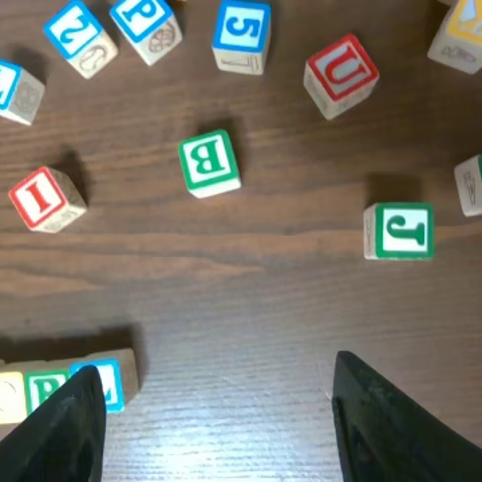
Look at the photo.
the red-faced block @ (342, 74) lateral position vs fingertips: 0.075 m to the right
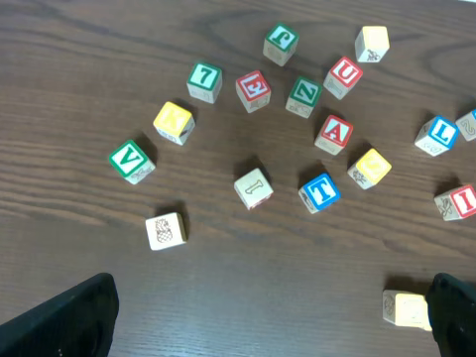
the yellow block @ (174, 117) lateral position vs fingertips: 0.100 m to the left
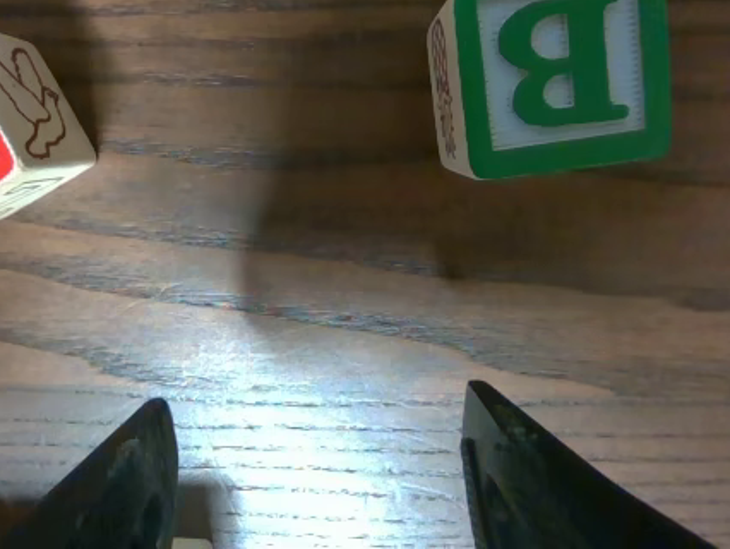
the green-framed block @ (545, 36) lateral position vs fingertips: 0.036 m to the right
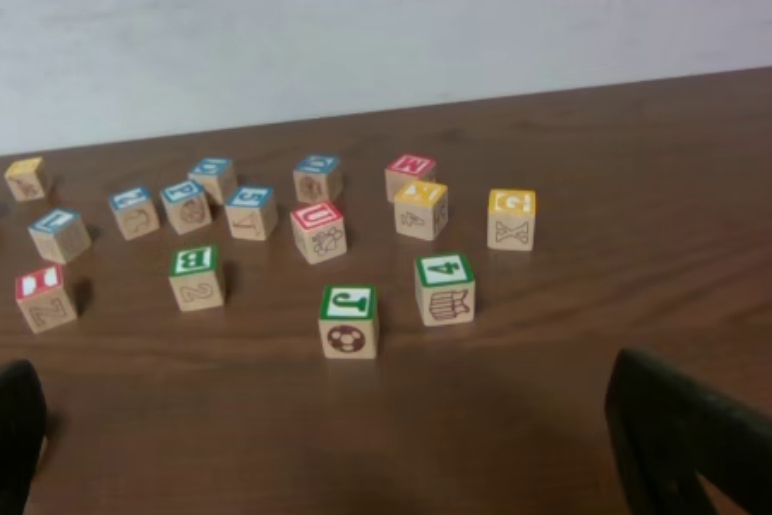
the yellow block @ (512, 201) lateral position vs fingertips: 0.133 m to the right
